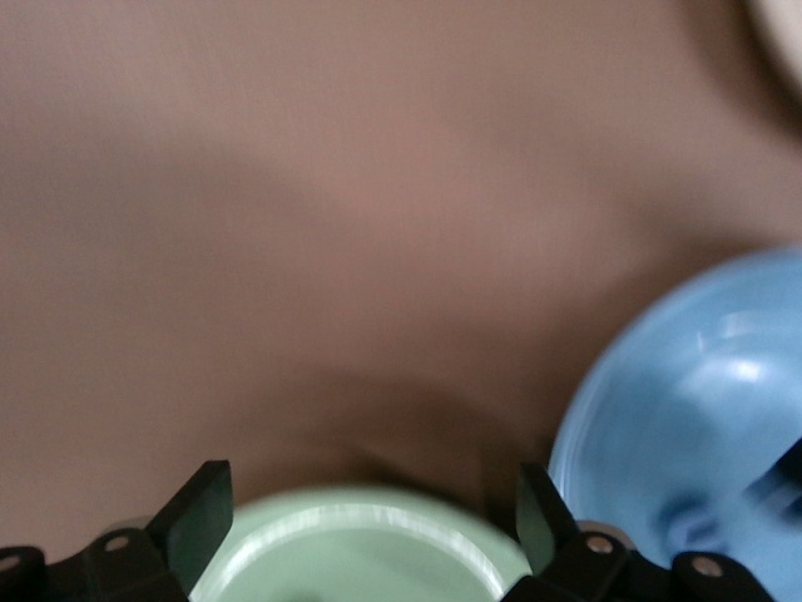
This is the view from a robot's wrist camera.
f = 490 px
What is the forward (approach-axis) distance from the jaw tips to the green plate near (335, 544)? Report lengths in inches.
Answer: 1.8
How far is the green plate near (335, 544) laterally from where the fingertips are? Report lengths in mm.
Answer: left by 21
